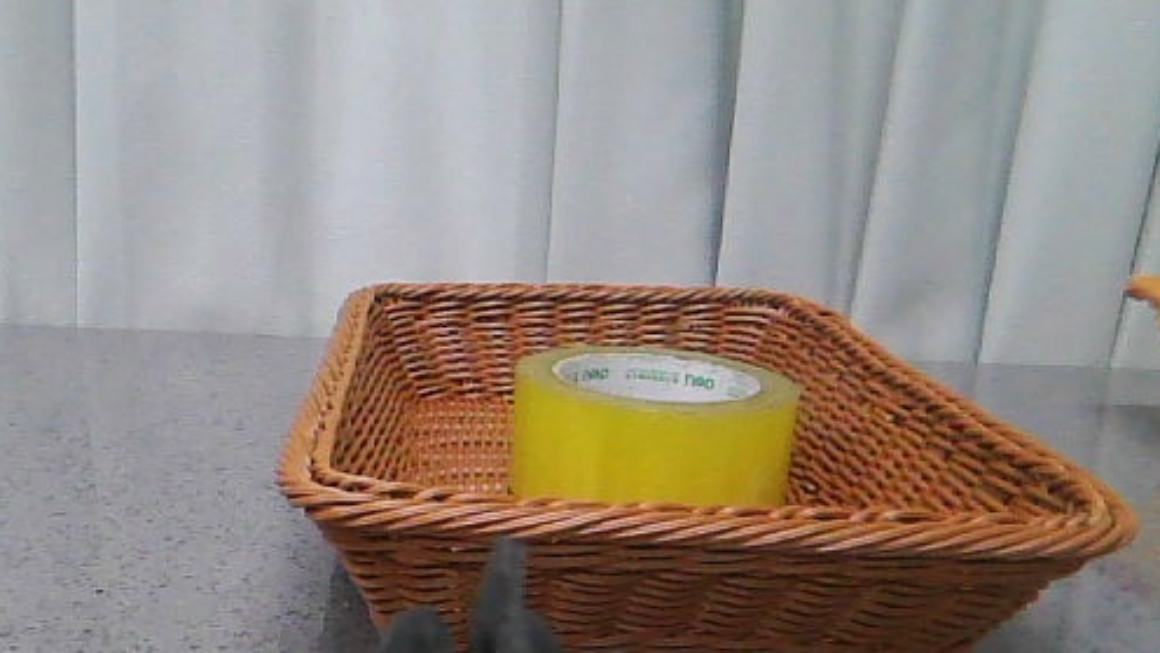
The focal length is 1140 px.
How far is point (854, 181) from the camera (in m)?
0.769
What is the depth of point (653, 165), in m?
0.758
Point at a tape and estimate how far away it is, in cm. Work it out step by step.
Position in the image: (613, 424)
Edge pixels: (515, 419), (791, 432)
Size in pixels = sqrt((791 - 515)**2 + (432 - 419)**2) = 276 px
Physical size ~ 10.3 cm
Distance from the camera = focal length * physical size / size in pixels = 1140 * 10.3 / 276 = 42.5 cm
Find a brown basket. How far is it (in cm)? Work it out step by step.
Position in the image: (927, 520)
Edge pixels: (281, 464), (1120, 501)
Size in pixels = sqrt((1120 - 281)**2 + (501 - 464)**2) = 840 px
Physical size ~ 23.8 cm
Distance from the camera = focal length * physical size / size in pixels = 1140 * 23.8 / 840 = 32.3 cm
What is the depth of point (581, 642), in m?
0.335
